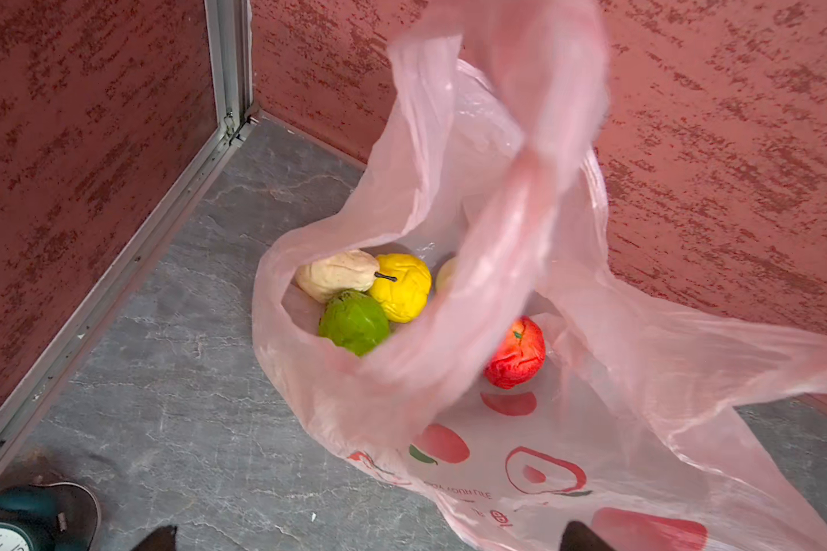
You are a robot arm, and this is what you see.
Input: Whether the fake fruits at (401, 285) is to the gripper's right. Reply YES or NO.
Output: YES
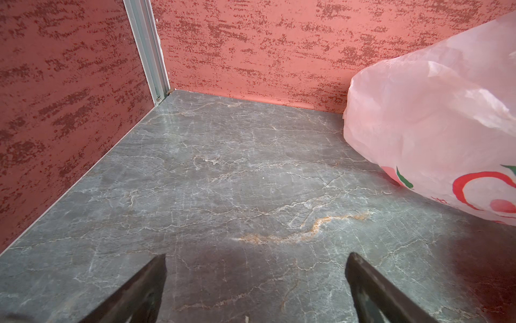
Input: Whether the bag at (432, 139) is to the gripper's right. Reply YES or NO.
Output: YES
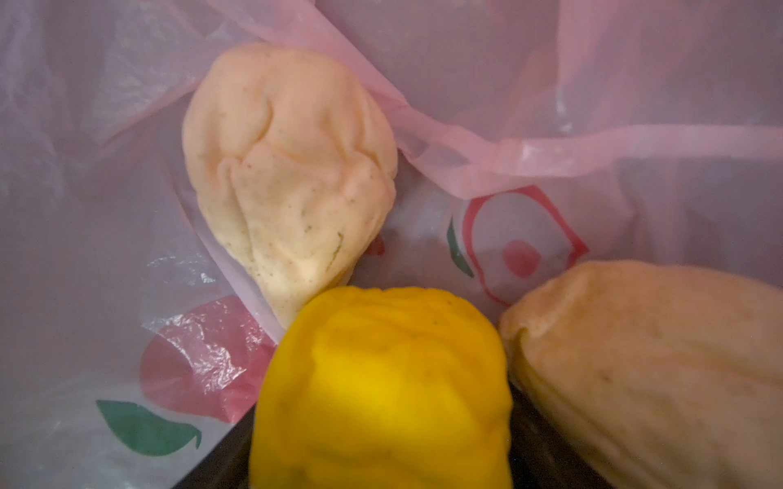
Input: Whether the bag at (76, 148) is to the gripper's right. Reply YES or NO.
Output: NO
